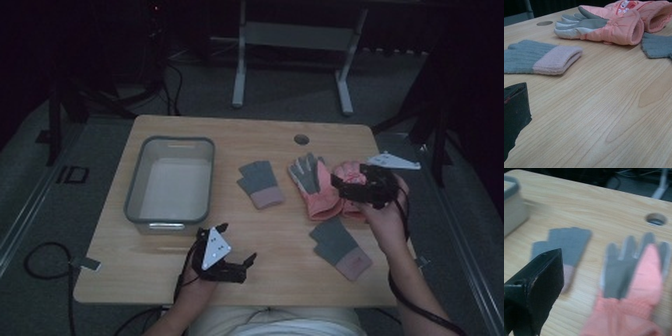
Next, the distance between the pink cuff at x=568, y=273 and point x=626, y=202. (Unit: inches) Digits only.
10.0

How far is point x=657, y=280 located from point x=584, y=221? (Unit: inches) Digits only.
9.4

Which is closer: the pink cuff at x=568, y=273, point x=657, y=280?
point x=657, y=280

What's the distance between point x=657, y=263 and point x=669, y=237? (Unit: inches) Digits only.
5.2

